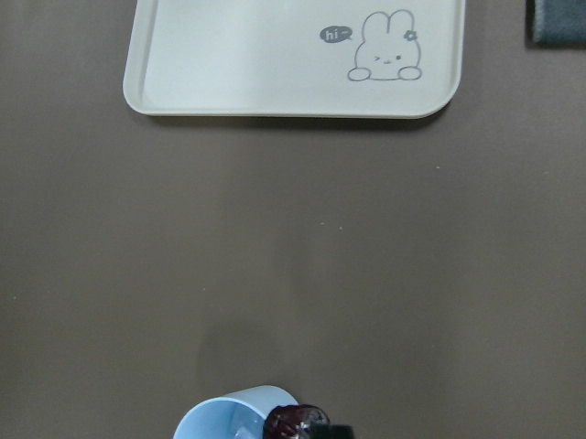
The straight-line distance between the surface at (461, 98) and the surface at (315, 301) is 19.7 centimetres.
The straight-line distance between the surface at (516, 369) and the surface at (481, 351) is 2.5 centimetres.
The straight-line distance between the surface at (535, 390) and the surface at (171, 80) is 39.6 centimetres.
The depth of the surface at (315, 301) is 33.8 centimetres.
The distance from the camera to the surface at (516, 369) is 29.3 centimetres.
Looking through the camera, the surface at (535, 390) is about 28.8 centimetres away.
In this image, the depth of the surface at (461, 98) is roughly 33.1 centimetres.
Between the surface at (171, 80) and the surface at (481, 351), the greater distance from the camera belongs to the surface at (171, 80).
